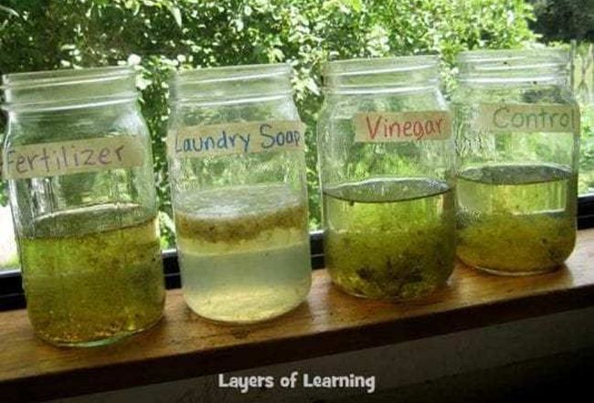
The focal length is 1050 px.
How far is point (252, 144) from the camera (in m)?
0.718
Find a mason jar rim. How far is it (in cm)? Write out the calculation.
Location: (231, 84)
Edge pixels: (169, 89), (290, 79)
Size in the image = √((290 - 169)² + (89 - 79)²) = 121 px
Physical size ≈ 8.3 cm
Depth = focal length × physical size / size in the image = 1050 × 8.3 / 121 = 72.0 cm
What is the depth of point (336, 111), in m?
0.769
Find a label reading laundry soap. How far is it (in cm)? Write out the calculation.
Location: (237, 139)
Edge pixels: (169, 143), (304, 132)
Size in the image = √((304 - 169)² + (143 - 132)²) = 135 px
Physical size ≈ 9.3 cm
Depth = focal length × physical size / size in the image = 1050 × 9.3 / 135 = 72.3 cm
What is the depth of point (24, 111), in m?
0.700
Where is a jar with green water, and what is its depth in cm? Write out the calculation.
Location: (386, 178)
Edge pixels: (380, 59), (393, 299)
Size in the image = √((393 - 380)² + (299 - 59)²) = 240 px
Physical size ≈ 17.3 cm
Depth = focal length × physical size / size in the image = 1050 × 17.3 / 240 = 75.7 cm
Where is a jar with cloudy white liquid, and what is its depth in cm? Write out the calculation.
Location: (239, 192)
Edge pixels: (230, 68), (249, 322)
Size in the image = √((249 - 230)² + (322 - 68)²) = 255 px
Physical size ≈ 17.7 cm
Depth = focal length × physical size / size in the image = 1050 × 17.7 / 255 = 72.9 cm
